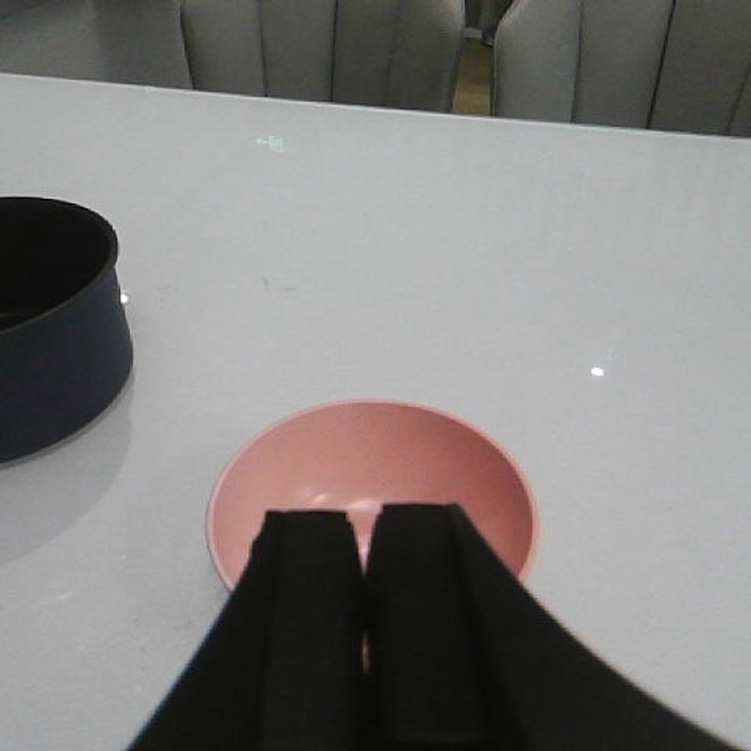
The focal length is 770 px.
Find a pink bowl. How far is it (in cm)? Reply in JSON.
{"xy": [352, 457], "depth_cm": 37.1}
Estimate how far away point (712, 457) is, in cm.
41.4
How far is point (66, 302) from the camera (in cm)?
38.5
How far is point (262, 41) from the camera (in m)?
1.324
